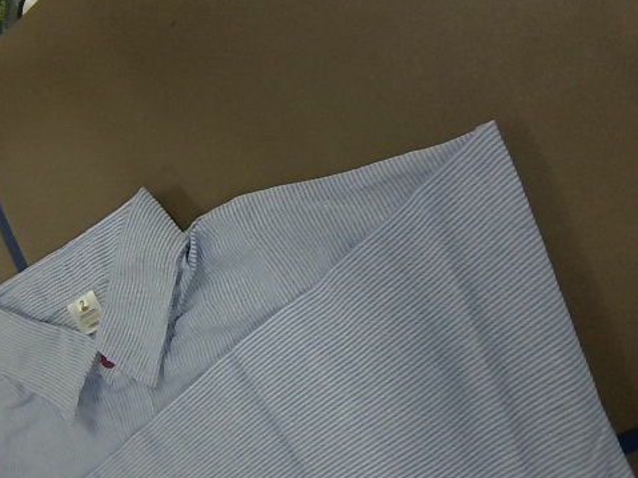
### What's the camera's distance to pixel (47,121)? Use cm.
41.6 cm.

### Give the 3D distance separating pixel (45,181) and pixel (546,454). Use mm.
350 mm.

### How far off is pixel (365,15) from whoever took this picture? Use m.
0.332 m.

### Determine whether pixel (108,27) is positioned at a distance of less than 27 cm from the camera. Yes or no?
No.

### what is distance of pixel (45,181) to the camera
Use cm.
41.8 cm.

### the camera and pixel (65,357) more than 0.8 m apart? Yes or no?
No.

